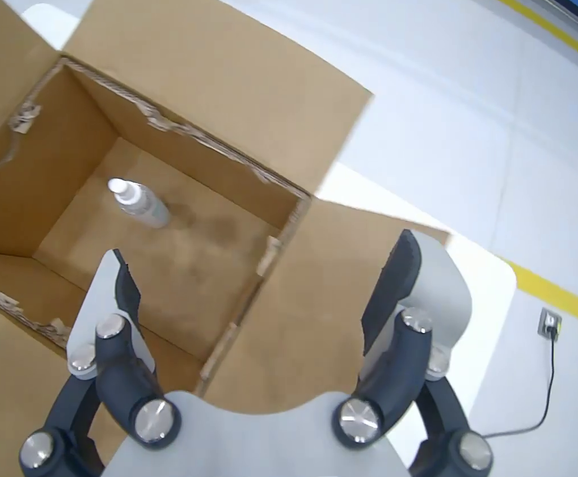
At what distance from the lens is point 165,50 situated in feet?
0.820

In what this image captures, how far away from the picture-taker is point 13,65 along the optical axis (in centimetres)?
21.7

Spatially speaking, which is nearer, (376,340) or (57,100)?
(376,340)

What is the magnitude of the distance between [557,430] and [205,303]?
5.115ft

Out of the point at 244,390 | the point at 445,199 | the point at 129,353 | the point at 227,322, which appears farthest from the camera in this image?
the point at 445,199

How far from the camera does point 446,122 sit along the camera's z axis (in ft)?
4.140

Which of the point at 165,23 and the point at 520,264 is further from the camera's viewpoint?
the point at 520,264

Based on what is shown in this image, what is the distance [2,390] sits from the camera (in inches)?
7.66

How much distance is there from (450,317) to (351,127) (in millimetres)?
225

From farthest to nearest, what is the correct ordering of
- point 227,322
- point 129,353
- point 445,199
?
point 445,199
point 227,322
point 129,353

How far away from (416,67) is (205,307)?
4.857ft

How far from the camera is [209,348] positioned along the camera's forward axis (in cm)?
37.3

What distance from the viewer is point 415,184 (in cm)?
118.9

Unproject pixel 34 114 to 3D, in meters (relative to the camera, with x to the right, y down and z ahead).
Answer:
(-0.262, -0.125, 0.249)

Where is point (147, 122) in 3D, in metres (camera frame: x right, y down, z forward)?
(-0.159, -0.126, 0.288)

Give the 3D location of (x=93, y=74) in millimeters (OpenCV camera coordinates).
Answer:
(-199, -165, 251)

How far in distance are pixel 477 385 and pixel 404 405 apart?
0.493 metres

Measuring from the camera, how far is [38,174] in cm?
29.2

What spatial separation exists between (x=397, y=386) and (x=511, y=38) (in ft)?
6.939

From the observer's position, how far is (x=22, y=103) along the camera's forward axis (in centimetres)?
23.4

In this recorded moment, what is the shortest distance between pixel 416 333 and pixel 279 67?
268 mm

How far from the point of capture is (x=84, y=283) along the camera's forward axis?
355mm

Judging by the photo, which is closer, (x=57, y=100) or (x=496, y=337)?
(x=57, y=100)
